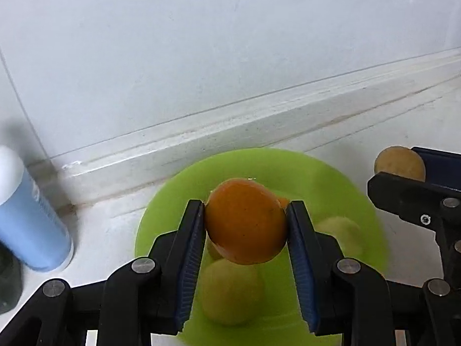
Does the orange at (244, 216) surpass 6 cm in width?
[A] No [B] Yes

[A] No

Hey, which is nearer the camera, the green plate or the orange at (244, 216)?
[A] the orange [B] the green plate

[A] the orange

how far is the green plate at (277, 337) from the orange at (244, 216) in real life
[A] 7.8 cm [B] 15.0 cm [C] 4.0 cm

[B] 15.0 cm

